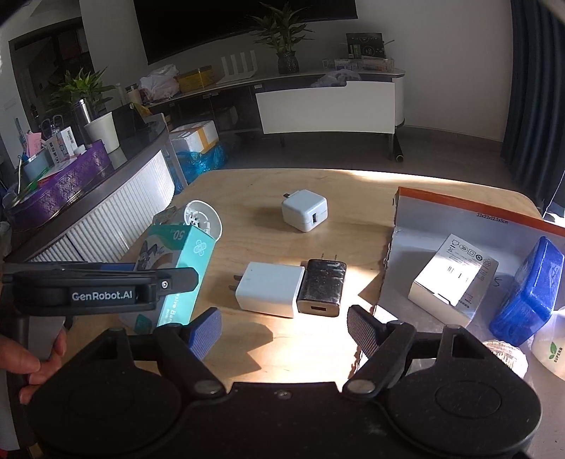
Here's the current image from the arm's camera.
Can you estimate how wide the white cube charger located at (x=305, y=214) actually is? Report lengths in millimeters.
I'd put it at 50 mm.
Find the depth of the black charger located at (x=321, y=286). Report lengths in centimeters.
Around 20.2 cm.
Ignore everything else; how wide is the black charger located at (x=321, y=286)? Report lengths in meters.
Roughly 0.033 m.
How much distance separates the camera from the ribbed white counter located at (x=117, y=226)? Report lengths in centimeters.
The depth is 50.6 cm.
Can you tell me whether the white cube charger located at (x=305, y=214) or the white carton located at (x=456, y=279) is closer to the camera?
It's the white carton.
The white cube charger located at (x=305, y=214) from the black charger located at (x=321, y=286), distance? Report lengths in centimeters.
Estimated: 9.2 cm.
